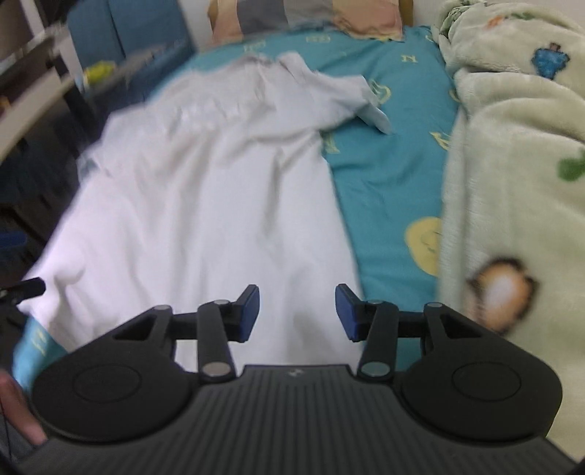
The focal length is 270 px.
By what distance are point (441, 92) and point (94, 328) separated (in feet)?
2.198

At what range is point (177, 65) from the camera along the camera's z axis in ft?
2.964

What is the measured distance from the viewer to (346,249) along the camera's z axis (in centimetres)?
26.4

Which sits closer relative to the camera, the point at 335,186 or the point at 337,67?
the point at 335,186

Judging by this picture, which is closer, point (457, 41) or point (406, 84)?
point (457, 41)

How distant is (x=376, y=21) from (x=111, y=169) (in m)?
0.869

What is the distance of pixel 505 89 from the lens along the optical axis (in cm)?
18.5

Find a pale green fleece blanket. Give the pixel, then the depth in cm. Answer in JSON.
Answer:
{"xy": [519, 175], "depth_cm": 14.0}

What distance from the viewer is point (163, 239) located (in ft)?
0.946

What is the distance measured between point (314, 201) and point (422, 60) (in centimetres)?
54.0

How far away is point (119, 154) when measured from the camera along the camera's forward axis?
16.19 inches

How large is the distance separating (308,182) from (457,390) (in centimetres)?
28.4

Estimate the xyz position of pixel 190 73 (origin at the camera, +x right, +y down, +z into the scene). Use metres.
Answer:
(-0.285, -0.407, 0.603)

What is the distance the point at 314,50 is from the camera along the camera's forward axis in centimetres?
61.2

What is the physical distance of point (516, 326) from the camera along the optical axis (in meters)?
0.101

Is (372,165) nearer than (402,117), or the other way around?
(372,165)

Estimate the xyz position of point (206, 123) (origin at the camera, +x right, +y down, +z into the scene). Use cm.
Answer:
(-15.4, -17.4, 41.8)

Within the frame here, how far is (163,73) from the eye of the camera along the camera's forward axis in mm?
837
